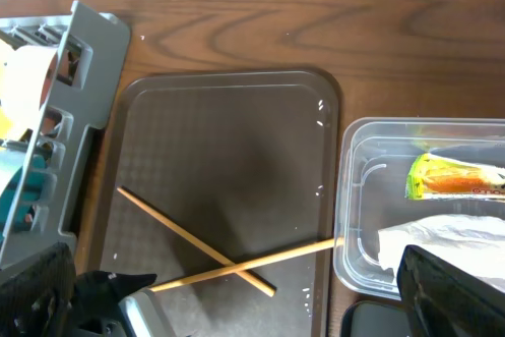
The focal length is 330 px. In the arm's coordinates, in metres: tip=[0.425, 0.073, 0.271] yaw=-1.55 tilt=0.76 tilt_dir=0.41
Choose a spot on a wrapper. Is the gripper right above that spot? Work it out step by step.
Wrapper: at (484, 177)
Spot straight below the gripper: (320, 250)
Gap right in the image ≈ 0.145 m
Gap up in the image ≈ 0.063 m
Image right, in the arm's axes = (cos(yaw), sin(yaw)) = (cos(-1.55), sin(-1.55)) = (0.021, -1.000)
Image up, in the arm's axes = (-sin(yaw), cos(yaw)) = (1.000, 0.021)
Move = gap right · image right + gap up · image up = 0.145 · (0.021, -1.000) + 0.063 · (1.000, 0.021) = (0.066, -0.144) m
New position = tip + move = (0.425, 0.073) + (0.066, -0.144) = (0.491, -0.071) m
Distance to move = √(0.066² + (-0.144)²) = 0.158 m
Lined up (within 0.02 m)? 0.158 ≥ 0.02, so no
